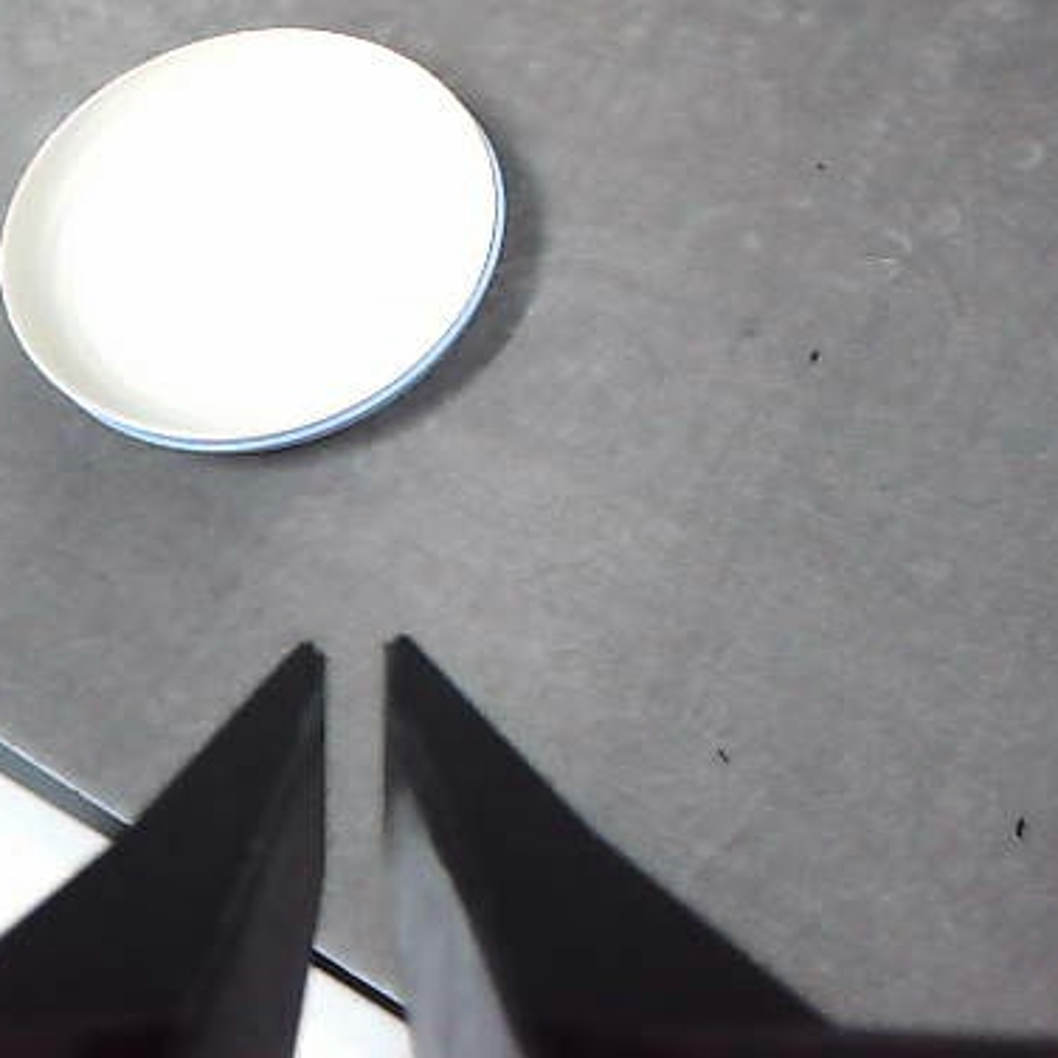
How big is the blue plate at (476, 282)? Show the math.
Real size ≈ 20.0 cm
Edge pixels: (82, 410), (424, 68)
Apparent size = √((424 − 82)² + (410 − 68)²) = 484 px
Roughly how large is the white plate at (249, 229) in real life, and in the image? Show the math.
Real size ≈ 19.7 cm
Edge pixels: (84, 408), (423, 70)
Apparent size = √((423 − 84)² + (408 − 70)²) = 479 px
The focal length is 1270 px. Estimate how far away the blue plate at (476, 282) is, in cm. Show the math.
Distance = focal length × real size / apparent size = 1270 × 20.0 / 484 = 52.5 cm
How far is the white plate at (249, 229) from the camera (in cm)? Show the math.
Distance = focal length × real size / apparent size = 1270 × 19.7 / 479 = 52.2 cm
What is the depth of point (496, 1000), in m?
0.073
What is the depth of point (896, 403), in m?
0.435
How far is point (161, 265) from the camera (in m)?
0.536
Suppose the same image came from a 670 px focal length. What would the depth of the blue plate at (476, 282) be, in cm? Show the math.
Distance = focal length × real size / apparent size = 670 × 20.0 / 484 = 27.7 cm
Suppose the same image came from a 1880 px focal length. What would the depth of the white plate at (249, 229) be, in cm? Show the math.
Distance = focal length × real size / apparent size = 1880 × 19.7 / 479 = 77.3 cm
